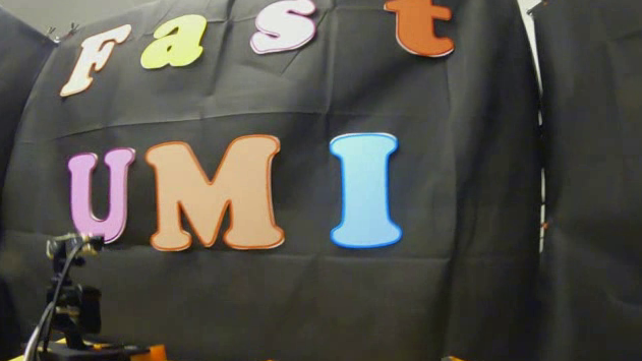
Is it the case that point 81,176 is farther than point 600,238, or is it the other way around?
point 81,176

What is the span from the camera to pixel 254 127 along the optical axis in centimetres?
79.3

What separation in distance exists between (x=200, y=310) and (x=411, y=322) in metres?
0.492

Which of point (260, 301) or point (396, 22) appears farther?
point (396, 22)

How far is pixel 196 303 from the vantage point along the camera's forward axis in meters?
0.704

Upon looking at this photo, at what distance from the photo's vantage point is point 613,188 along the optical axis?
0.539 meters

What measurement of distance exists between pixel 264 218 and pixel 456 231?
42.9 centimetres

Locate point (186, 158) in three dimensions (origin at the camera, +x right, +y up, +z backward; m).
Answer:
(-0.332, 0.075, -0.791)

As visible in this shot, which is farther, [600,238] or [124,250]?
[124,250]

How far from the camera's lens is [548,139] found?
76.0 centimetres

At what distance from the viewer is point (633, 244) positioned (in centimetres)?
45.4

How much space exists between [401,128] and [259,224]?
1.343 feet

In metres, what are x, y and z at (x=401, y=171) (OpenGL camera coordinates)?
(0.180, 0.028, -0.742)

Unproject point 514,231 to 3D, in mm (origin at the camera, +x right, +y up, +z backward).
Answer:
(460, -120, -698)

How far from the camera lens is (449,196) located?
2.329 feet

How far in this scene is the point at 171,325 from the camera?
69.5 cm

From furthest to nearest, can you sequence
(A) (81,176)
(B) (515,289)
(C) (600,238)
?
1. (A) (81,176)
2. (B) (515,289)
3. (C) (600,238)

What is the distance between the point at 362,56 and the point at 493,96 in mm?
354

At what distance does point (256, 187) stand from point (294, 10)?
24.30 inches

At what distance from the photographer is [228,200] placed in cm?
75.5

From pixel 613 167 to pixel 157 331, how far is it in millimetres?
1184

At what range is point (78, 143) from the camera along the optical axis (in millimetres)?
858

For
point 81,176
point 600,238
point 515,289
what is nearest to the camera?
point 600,238
